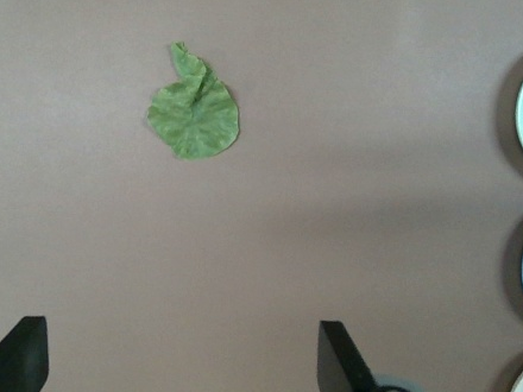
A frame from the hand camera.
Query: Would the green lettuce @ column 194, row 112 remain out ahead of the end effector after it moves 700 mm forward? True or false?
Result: false
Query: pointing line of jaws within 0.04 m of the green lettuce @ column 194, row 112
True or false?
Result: false
